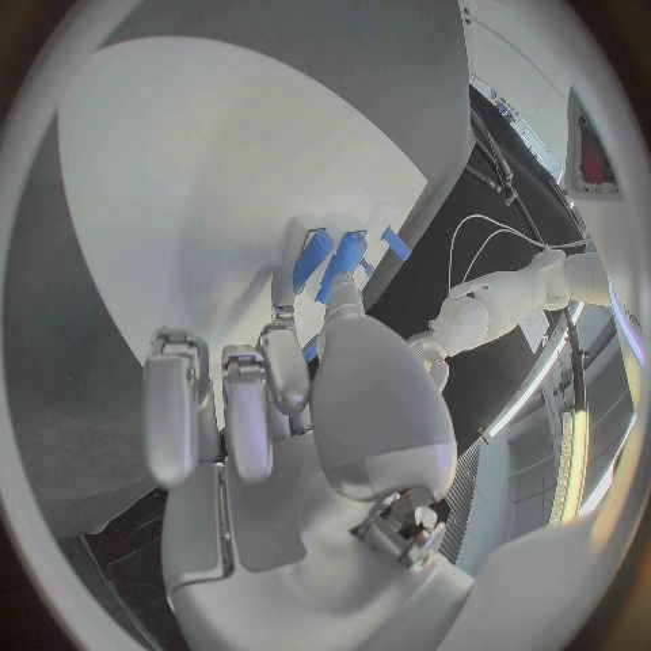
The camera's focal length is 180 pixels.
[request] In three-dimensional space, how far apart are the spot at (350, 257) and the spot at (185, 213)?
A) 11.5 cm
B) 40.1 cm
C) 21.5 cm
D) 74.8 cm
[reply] A
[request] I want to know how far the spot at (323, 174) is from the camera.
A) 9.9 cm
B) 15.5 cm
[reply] A
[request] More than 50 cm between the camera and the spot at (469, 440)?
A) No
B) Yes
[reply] B
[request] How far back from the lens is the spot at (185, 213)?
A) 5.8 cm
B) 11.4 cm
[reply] A
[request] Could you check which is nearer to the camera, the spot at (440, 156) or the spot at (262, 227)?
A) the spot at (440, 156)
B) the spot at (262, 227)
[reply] B
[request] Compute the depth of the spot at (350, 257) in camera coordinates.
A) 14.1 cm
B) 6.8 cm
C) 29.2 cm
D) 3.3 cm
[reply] A
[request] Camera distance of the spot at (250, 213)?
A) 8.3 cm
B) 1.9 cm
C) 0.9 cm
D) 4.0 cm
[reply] A
